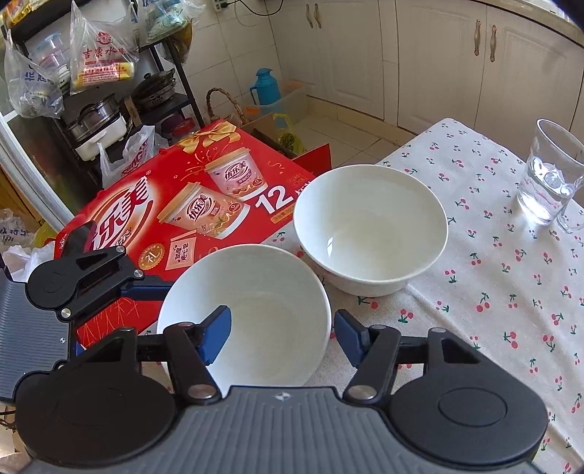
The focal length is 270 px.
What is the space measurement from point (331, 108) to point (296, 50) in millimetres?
411

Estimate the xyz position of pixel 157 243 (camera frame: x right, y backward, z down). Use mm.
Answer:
(-159, -321, -9)

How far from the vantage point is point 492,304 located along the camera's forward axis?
0.561 ft

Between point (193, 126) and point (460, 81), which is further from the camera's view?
point (193, 126)

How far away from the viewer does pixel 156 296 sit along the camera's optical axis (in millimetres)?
182

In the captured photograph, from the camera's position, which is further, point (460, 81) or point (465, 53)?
point (460, 81)

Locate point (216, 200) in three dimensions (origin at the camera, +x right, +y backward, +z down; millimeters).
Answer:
(-87, -344, -66)

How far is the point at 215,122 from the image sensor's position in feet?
1.59

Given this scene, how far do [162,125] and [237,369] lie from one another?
1374mm

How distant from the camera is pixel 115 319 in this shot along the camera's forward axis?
26.0cm

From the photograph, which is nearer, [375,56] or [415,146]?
[415,146]

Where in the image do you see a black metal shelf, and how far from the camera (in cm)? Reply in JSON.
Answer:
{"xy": [173, 105], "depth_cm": 100.4}

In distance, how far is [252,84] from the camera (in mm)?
1418

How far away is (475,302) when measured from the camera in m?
0.18

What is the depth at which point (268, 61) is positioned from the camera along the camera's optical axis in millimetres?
1375

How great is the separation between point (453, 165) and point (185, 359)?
33.5 cm

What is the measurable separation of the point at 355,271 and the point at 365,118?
4.255ft

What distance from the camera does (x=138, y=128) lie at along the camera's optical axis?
0.90 m
